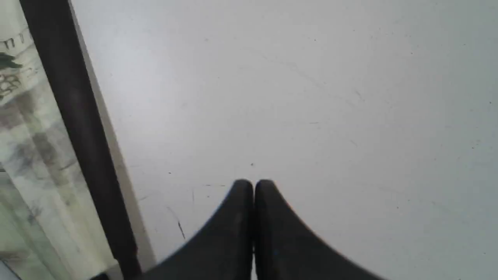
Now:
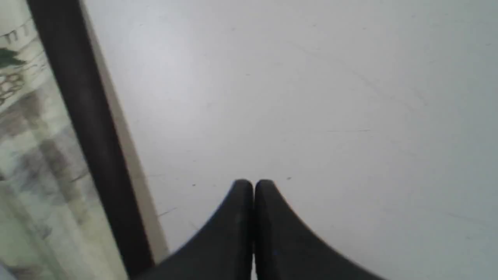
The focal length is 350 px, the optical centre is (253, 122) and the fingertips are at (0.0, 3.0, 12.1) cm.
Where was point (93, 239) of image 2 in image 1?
[79, 218]
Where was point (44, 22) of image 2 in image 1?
[38, 31]
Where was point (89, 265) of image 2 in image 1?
[75, 240]
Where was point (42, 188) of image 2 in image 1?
[34, 174]
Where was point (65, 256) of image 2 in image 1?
[54, 232]
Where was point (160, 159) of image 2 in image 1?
[140, 151]
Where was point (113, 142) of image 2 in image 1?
[99, 136]
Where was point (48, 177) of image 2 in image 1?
[39, 164]
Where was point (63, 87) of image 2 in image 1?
[54, 88]
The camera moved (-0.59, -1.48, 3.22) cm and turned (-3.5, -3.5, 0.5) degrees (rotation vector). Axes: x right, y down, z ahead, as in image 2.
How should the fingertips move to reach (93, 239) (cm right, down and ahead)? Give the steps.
Match in image 1: (79, 218)
Lens distortion: small
Without the rotation = (79, 218) rotated by (3.5, 3.5, -0.5) degrees = (108, 194)
Parallax in y = 194 − 239 = -45 px
Pixels from centre = 194 − 122 = 72 px
Depth = (focal length × move down − pixels from centre × move ahead) / parallax = (350 × (-1.48) − 72 × 3.22) / (-45) = (-518 − 231.84) / (-45) = -749.84 / (-45) = 16.7 cm
Right of the camera ≈ -7.5 cm
Down from the camera ≈ 5.5 cm
Offset = (right, down, depth) − fingertips = (-7.5, 5.5, 16.7) − (0.0, 3.0, 12.1) = (-7.5, 2.5, 4.6) cm
Is that point where the fingertips would close? no
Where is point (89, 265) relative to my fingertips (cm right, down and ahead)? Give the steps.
Match in image 1: (75, 240)
Lens distortion: small
Without the rotation = (75, 240) rotated by (3.5, 3.5, -0.5) degrees = (105, 215)
Parallax in y = 215 − 265 = -50 px
Pixels from centre = 215 − 122 = 93 px
Depth = (focal length × move down − pixels from centre × move ahead) / parallax = (350 × (-1.48) − 93 × 3.22) / (-50) = (-518 − 299.46) / (-50) = -817.46 / (-50) = 16.3 cm
Right of the camera = (x − centre x) × depth / focal length = (89 − 253) × 16.3 / 350 = -7.6 cm
Down from the camera = (y − centre y) × depth / focal length = (265 − 122) × 16.3 / 350 = 6.7 cm
Offset = (right, down, depth) − fingertips = (-7.6, 6.7, 16.3) − (0.0, 3.0, 12.1) = (-7.6, 3.7, 4.2) cm
Is that point where the fingertips would close? no
